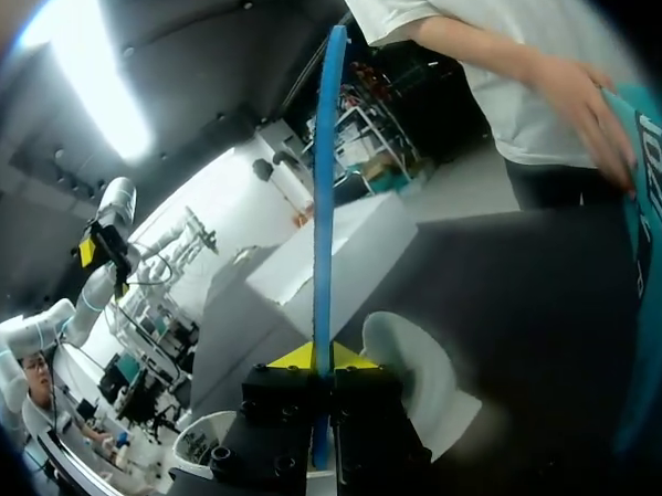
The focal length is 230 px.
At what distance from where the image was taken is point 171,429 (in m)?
1.19

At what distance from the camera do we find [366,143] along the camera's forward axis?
328.4 centimetres

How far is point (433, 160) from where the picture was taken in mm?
3147

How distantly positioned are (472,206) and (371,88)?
2.19m

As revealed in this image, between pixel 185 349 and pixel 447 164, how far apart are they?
495.5 cm

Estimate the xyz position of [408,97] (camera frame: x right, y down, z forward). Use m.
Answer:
(1.367, -2.661, 3.339)

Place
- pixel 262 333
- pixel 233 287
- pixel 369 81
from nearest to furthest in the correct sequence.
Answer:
pixel 262 333 < pixel 233 287 < pixel 369 81

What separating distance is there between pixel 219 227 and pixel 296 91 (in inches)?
125.58

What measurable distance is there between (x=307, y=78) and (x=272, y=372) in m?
4.90

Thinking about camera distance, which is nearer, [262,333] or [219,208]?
[262,333]

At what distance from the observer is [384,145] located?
303.8 centimetres

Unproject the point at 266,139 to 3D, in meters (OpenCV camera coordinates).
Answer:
(-1.424, -2.448, 4.724)

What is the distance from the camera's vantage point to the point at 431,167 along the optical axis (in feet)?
10.13

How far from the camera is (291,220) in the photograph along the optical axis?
496.0cm

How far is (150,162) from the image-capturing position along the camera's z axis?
336.5cm

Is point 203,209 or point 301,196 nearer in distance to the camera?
point 203,209

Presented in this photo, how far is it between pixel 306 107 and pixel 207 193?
2813 millimetres

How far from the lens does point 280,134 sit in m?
4.84

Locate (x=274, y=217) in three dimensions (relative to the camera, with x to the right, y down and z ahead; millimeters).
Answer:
(-1183, -656, 4798)

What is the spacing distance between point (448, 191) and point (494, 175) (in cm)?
59.4

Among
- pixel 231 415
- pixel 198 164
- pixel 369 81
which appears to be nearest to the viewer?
pixel 231 415

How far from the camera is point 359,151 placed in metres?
3.45

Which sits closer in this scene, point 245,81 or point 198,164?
point 245,81
